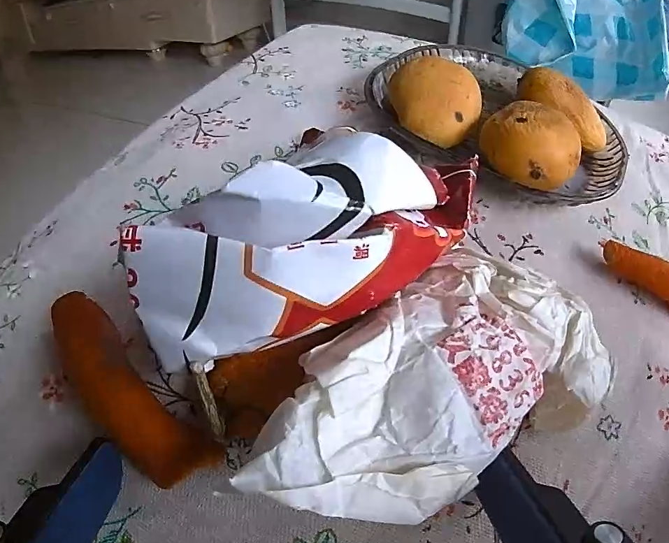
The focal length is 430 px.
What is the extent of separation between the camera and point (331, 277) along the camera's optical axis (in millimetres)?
84

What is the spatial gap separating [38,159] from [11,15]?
1552 mm

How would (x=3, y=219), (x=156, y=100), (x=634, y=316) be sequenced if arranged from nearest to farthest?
(x=634, y=316)
(x=3, y=219)
(x=156, y=100)

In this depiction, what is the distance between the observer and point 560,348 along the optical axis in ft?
0.33

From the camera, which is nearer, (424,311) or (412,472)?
(412,472)

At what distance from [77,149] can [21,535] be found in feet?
3.97

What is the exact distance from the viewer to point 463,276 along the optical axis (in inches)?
4.22

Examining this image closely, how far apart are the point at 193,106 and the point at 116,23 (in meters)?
1.55

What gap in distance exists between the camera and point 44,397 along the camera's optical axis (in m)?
0.11

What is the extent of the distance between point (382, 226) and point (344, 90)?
6.77 inches

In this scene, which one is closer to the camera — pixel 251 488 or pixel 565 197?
pixel 251 488

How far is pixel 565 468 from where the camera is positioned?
104 millimetres

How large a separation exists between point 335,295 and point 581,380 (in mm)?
69

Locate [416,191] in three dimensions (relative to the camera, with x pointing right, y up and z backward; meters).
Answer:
(0.019, 0.019, -0.099)

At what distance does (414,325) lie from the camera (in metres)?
0.10

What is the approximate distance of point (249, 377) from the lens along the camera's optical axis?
0.317ft

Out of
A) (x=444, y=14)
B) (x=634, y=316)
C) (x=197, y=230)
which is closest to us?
(x=197, y=230)

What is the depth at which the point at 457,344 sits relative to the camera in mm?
93

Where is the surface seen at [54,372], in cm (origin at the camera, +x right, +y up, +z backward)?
(-8.9, -3.1, -11.5)

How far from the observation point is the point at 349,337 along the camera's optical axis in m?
0.09

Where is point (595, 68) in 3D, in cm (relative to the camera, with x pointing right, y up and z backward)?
(57.1, 45.5, -73.8)

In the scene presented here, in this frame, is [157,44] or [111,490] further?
[157,44]

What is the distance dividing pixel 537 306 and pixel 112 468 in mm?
118
